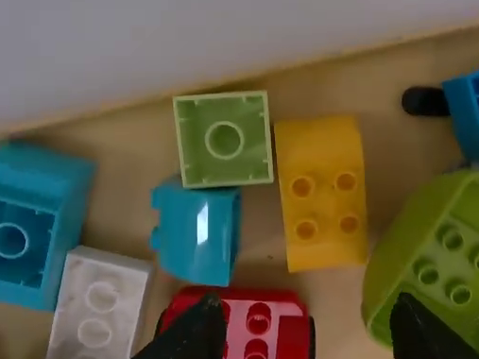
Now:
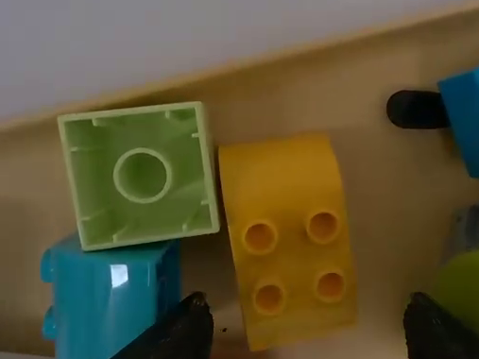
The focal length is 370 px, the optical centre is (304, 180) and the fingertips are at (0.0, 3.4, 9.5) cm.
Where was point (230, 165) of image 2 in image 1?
[282, 137]
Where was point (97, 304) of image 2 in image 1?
[190, 225]
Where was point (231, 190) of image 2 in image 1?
[283, 153]
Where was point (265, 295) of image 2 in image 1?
[302, 229]
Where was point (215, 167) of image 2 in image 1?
[271, 137]
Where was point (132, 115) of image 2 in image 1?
[220, 99]
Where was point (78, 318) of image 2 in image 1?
[178, 234]
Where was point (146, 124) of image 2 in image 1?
[229, 104]
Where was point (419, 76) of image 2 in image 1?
[431, 74]
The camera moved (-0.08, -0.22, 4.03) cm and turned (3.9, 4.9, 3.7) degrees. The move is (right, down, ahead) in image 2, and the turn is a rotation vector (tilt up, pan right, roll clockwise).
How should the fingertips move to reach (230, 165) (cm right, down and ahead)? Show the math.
In image 1: (282, 137)
Lens distortion: small
With the camera's turn undone = (282, 137) rotated by (-3.9, -4.9, -3.7) degrees = (248, 165)
Disparity in x = 248 - 230 = 18 px
Pixels from centre = 248 - 304 = -56 px
Depth = (focal length * move right - pixels from centre * move ahead) / disparity = (370 * (-0.08) - (-56) * 4.03) / 18 = (-29.6 - (-225.68)) / 18 = 196.08 / 18 = 10.9 cm
Right of the camera = (x - centre x) * depth / focal length = (230 - 304) * 10.9 / 370 = -2.2 cm
Down from the camera = (y - centre y) * depth / focal length = (165 - 180) * 10.9 / 370 = -0.4 cm
From the fingertips = (right, down, depth) - fingertips = (-2.2, -0.4, 10.9) - (0.0, 3.4, 9.5) = (-2.2, -3.8, 1.4) cm
Would closing now pinch that exact spot? no
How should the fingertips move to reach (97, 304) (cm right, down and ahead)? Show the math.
In image 1: (190, 225)
Lens distortion: small
With the camera's turn undone = (190, 225) rotated by (-3.9, -4.9, -3.7) degrees = (157, 261)
Disparity in x = 157 - 97 = 60 px
Pixels from centre = 157 - 304 = -147 px
Depth = (focal length * move right - pixels from centre * move ahead) / disparity = (370 * (-0.08) - (-147) * 4.03) / 60 = (-29.6 - (-592.41)) / 60 = 562.81 / 60 = 9.4 cm
Right of the camera = (x - centre x) * depth / focal length = (97 - 304) * 9.4 / 370 = -5.3 cm
Down from the camera = (y - centre y) * depth / focal length = (304 - 180) * 9.4 / 370 = 3.2 cm
From the fingertips = (right, down, depth) - fingertips = (-5.3, 3.2, 9.4) - (0.0, 3.4, 9.5) = (-5.3, -0.2, -0.1) cm
Would closing now pinch that exact spot? no
